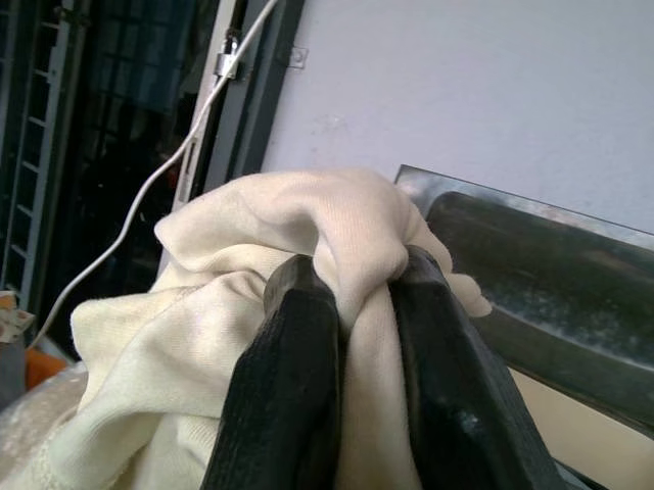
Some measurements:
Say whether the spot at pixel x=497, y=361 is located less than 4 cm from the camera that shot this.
no
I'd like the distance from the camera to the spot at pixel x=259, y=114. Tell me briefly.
Looks like 68.5 cm.
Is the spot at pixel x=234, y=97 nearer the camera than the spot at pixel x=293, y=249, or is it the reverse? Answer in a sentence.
The closer one is the spot at pixel x=293, y=249.
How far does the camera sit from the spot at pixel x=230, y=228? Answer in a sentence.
Its depth is about 10.4 cm.
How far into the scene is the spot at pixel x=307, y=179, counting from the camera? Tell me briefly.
Around 9.0 cm.
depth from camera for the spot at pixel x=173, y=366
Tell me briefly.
Approximately 8.9 cm.
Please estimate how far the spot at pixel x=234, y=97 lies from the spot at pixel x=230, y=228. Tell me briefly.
About 65.0 cm, straight-line.
